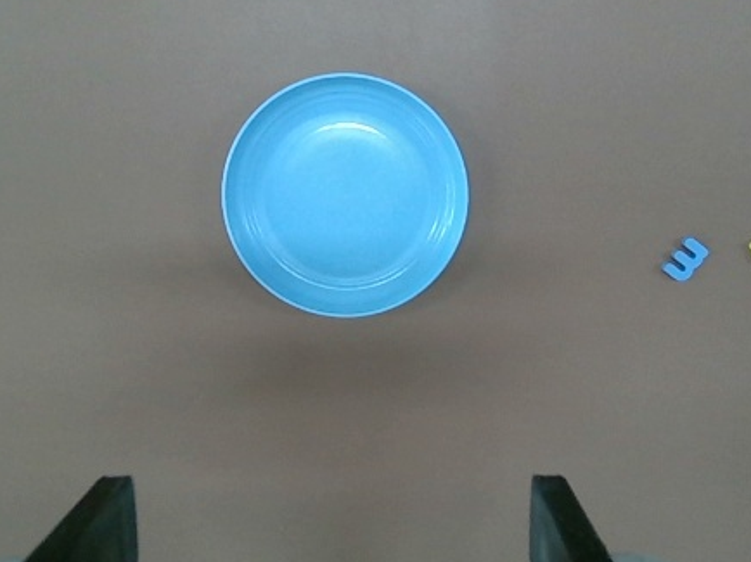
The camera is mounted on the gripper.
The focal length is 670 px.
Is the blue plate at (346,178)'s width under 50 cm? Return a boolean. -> true
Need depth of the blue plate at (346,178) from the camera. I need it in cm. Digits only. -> 55.4
